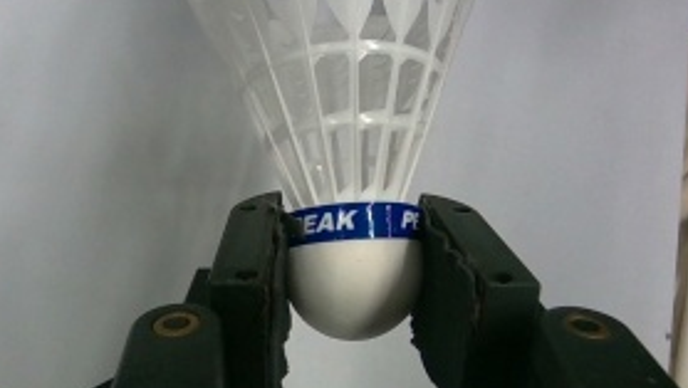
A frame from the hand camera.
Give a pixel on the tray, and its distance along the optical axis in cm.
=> I'd need a view that shows the tray, and this one doesn't.
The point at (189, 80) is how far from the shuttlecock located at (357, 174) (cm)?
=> The shuttlecock located at (357, 174) and the point at (189, 80) are 13.8 centimetres apart.
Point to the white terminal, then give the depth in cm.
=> No white terminal in view, so I can't say.
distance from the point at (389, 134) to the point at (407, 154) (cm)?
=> A straight line from the point at (389, 134) to the point at (407, 154) would be 0.5 centimetres long.
